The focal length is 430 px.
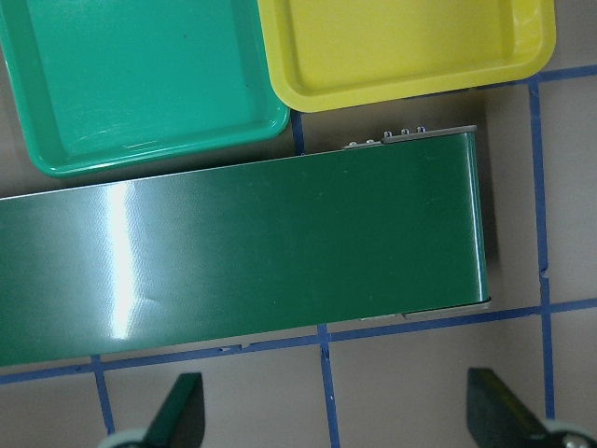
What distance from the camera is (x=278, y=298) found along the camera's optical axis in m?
0.383

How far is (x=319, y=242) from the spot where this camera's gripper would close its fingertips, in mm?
221

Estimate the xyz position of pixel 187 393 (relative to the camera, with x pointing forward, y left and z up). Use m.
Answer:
(0.129, 0.034, -0.050)

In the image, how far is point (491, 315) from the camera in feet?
1.506

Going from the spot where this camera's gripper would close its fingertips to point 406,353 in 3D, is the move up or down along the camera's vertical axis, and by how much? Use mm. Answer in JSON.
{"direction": "down", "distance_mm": 81}

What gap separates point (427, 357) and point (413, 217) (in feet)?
0.585

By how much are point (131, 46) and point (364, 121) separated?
0.236 m

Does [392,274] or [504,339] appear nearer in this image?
[392,274]

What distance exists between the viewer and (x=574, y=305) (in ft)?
1.506

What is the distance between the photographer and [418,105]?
0.428 m

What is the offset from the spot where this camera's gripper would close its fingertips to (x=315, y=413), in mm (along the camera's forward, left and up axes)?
(314, -5, -150)

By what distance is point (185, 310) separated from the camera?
1.264ft

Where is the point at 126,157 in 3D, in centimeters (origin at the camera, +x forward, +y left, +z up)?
(41.1, 16.5, 6.3)

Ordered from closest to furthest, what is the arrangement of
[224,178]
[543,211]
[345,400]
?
[224,178] → [543,211] → [345,400]

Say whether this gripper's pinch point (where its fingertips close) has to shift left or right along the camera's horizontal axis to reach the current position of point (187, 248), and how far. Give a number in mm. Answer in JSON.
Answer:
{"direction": "left", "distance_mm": 111}

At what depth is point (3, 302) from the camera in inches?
15.14

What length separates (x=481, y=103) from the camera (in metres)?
0.428

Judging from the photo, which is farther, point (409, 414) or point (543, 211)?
point (409, 414)

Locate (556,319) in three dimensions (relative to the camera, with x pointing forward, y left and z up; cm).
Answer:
(46.1, -27.3, -10.2)

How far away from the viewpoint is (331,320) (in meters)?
0.386

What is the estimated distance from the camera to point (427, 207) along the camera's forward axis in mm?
373

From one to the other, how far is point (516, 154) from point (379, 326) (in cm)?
22.4

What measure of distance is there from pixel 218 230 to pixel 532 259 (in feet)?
1.057

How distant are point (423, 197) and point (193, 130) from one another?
23.0 centimetres

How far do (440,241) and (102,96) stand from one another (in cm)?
34.8

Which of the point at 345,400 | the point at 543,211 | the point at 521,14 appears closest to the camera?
the point at 521,14
